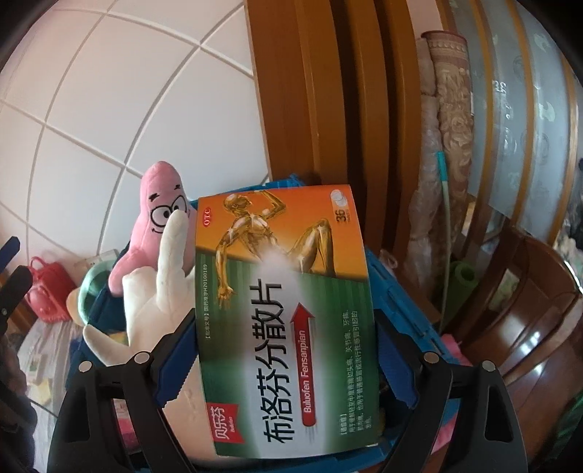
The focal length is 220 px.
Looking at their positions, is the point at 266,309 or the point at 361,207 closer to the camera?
the point at 266,309

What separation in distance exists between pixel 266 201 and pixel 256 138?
584 mm

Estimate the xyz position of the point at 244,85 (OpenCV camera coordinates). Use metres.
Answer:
(-0.119, -0.462, 0.507)

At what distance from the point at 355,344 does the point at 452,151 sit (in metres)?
0.858

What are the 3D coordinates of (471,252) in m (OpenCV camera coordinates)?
(0.929, 0.016, 0.853)

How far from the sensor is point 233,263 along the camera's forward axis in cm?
10.1

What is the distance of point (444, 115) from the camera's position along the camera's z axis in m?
0.547

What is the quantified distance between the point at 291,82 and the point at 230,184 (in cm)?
35.4

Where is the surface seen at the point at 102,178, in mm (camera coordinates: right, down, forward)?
(-589, -226, 516)

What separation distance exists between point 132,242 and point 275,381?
0.997ft

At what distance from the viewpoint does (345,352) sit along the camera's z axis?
8.8 centimetres

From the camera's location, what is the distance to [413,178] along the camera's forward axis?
630 mm

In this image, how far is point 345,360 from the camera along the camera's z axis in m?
0.087

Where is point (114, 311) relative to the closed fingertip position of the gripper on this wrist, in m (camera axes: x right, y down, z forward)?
(-0.265, 0.059, 0.135)

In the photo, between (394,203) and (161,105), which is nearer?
(161,105)

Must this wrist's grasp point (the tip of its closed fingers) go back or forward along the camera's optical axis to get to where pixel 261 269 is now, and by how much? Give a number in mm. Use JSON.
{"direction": "back", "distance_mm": 30}

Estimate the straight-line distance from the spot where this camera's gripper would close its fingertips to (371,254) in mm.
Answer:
174

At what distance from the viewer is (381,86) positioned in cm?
44.8

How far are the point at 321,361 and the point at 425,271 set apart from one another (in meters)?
0.987

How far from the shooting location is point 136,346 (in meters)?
0.166

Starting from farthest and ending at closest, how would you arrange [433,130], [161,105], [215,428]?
[433,130] → [161,105] → [215,428]

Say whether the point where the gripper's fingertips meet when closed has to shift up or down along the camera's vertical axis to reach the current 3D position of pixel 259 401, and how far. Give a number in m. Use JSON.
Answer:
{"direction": "down", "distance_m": 0.028}

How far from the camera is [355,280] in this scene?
0.098 metres

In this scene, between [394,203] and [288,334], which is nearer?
[288,334]

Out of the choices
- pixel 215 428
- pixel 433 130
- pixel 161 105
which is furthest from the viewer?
pixel 433 130

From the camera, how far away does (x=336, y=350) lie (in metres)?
0.088

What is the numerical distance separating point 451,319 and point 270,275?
1.240m
